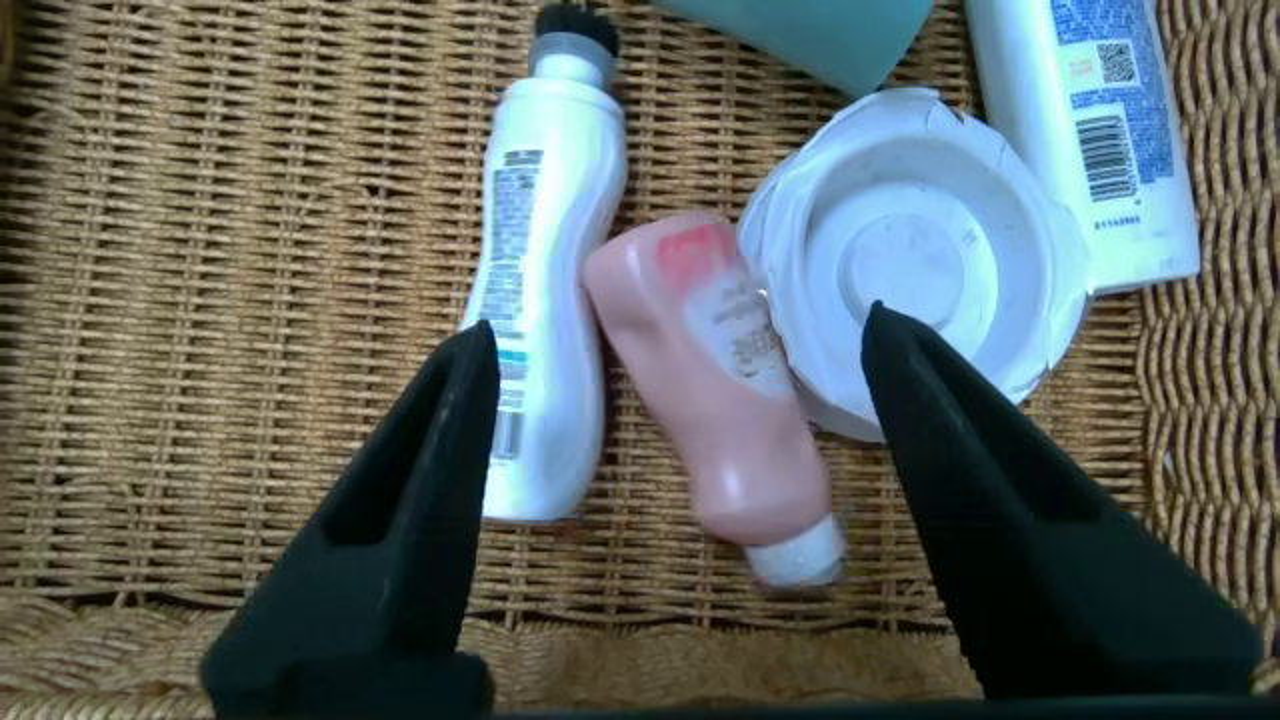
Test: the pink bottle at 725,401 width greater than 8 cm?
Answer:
No
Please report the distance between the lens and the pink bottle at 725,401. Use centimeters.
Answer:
Approximately 17.3 cm
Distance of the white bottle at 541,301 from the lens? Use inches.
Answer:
Approximately 6.9 in
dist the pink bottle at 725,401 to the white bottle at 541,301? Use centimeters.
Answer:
Approximately 5.6 cm
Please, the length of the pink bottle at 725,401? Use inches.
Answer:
Approximately 4.3 in
